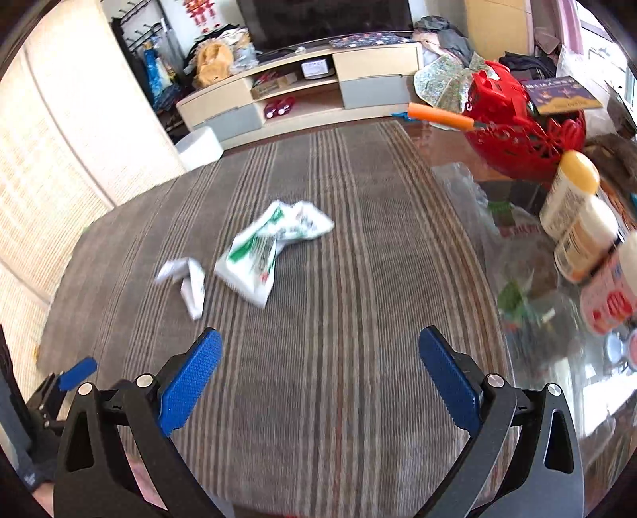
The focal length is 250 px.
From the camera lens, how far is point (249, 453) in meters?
0.148

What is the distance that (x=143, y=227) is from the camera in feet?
1.279

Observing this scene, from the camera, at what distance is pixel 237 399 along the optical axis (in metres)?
0.178

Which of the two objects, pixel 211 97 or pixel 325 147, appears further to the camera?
pixel 211 97

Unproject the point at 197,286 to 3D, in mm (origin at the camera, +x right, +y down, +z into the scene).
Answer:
(-128, 25, 238)

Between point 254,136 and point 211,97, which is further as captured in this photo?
point 254,136

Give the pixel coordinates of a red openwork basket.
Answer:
(518, 132)

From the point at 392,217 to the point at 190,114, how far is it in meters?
1.556

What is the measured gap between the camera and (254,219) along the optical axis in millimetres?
304

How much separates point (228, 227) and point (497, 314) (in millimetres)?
319

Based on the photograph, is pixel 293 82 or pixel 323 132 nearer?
pixel 323 132

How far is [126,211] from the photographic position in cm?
47.6

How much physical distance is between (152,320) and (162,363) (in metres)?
0.066

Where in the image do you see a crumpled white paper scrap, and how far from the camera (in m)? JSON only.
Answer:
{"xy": [187, 279], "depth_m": 0.256}

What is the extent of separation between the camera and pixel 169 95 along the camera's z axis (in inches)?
48.98

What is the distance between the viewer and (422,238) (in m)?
0.227

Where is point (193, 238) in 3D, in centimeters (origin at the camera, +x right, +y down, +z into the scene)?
(-17.8, -3.4, 31.8)

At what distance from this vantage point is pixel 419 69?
37.43 inches

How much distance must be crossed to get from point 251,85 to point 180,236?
50.48 inches
